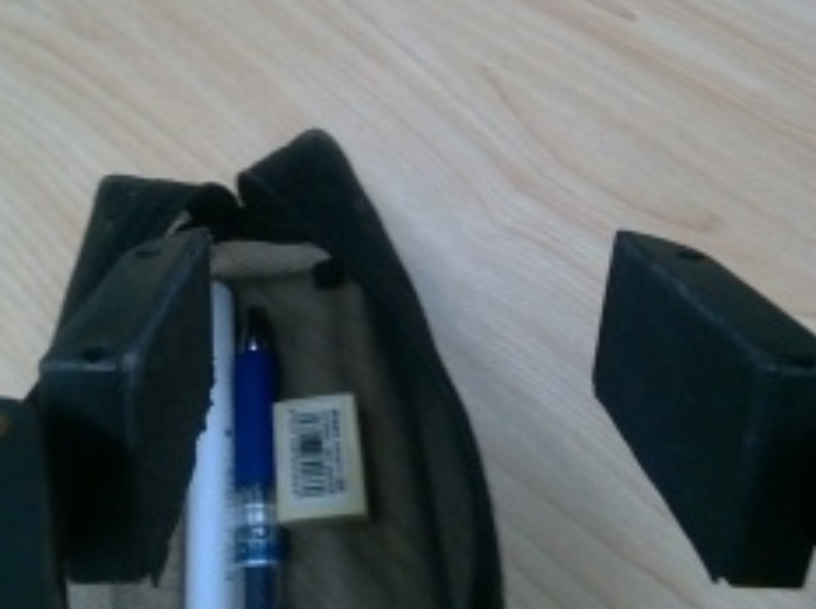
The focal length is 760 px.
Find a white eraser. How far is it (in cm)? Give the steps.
Pixel: (320, 449)
Endpoints: (314, 395), (323, 521)
Size in the image = sqrt((323 - 314)**2 + (521 - 395)**2) = 126 px
Physical size ~ 3.4 cm
Depth = focal length * physical size / size in the image = 760 * 3.4 / 126 = 20.5 cm
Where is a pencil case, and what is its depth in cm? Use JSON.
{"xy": [390, 579], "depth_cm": 19.3}
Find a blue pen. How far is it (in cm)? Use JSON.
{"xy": [257, 530], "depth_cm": 19.3}
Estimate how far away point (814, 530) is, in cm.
7.3
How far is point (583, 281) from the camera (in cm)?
23.1
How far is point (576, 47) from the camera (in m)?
0.282
